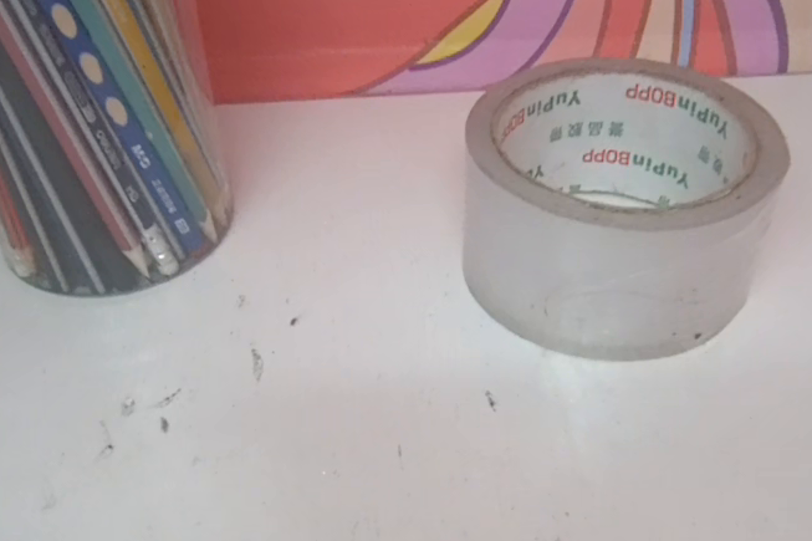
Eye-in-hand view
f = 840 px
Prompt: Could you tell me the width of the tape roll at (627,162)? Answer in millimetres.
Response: 87 mm.

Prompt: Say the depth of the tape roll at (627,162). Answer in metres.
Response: 0.309 m.

